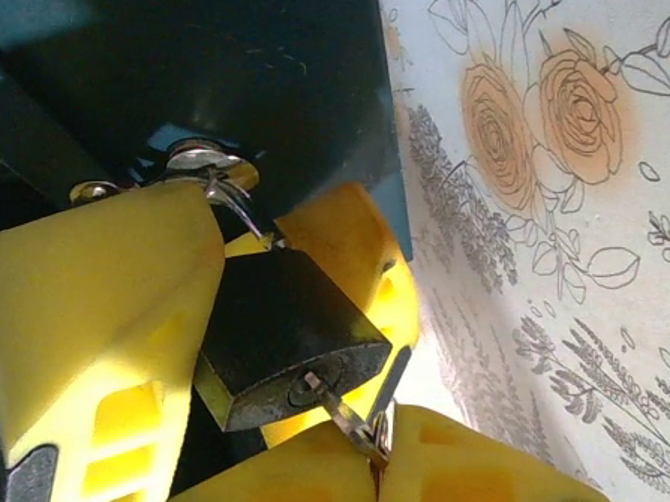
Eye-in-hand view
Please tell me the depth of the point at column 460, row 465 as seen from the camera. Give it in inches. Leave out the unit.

2.9

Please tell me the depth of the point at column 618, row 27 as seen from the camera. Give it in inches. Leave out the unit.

3.4

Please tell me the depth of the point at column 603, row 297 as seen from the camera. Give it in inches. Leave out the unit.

4.8

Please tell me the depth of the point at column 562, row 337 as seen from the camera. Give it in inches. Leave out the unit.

5.9

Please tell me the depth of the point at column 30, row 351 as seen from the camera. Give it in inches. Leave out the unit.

3.3

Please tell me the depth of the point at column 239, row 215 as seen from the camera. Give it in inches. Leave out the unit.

3.8

